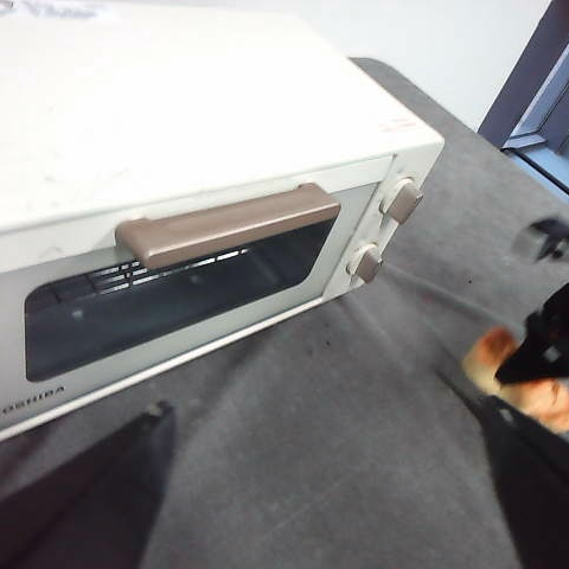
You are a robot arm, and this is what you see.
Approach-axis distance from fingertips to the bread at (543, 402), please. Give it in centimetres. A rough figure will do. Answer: Approximately 30 centimetres.
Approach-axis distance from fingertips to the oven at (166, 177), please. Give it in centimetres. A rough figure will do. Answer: Approximately 17 centimetres.
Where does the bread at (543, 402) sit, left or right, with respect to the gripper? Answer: The answer is right.
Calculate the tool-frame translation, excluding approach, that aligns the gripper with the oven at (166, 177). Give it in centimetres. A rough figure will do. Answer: To center the oven at (166, 177) on the tool axis, the gripper moves 8 centimetres left and 3 centimetres up.
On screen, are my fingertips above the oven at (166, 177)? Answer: No.
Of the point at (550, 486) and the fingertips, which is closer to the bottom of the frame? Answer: The point at (550, 486) is closer to the bottom edge than the fingertips.
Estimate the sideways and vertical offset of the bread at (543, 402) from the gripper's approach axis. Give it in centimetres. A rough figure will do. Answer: The sideways and vertical offset from the gripper's axis to the bread at (543, 402) is 19 centimetres right and 19 centimetres down.
